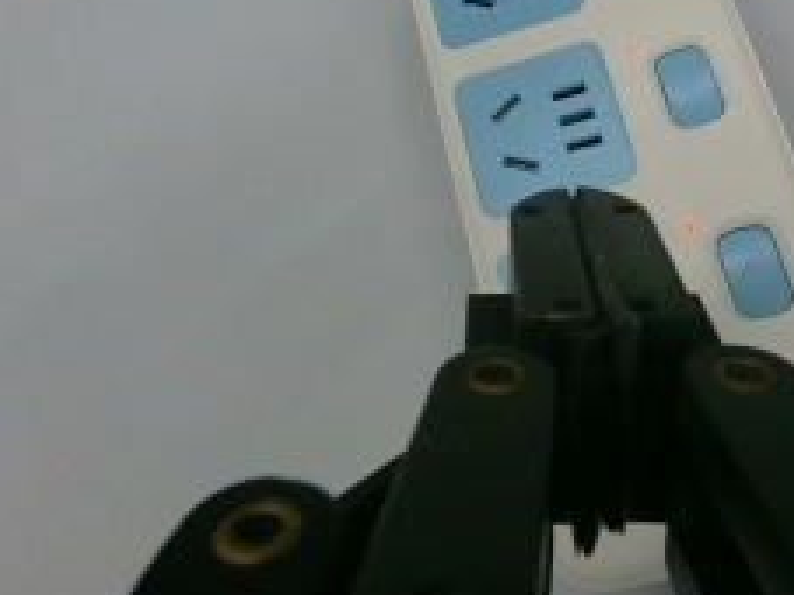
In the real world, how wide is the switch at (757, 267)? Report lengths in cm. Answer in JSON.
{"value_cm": 1.2}

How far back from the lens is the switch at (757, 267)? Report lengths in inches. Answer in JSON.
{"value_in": 6.0}

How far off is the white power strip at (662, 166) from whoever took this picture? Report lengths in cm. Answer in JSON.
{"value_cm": 16.1}

